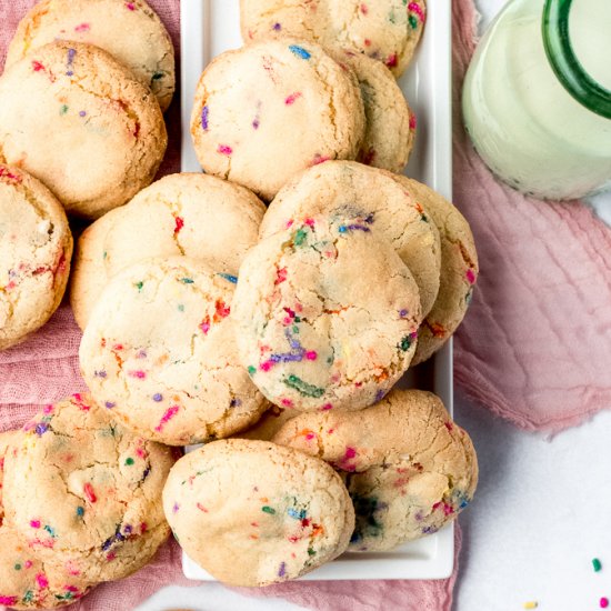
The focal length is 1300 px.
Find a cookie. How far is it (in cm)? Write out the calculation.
Pixel: (393, 466)
Opposite edges: (293, 419), (469, 501)
Size in pixels = √((469 - 293)² + (501 - 419)²) = 194 px
Real size ≈ 6.8 cm
Depth = focal length · real size / size in pixels = 1300 · 6.8 / 194 = 45.6 cm
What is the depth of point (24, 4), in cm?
52.4
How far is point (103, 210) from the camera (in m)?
0.485
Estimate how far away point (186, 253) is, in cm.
46.2
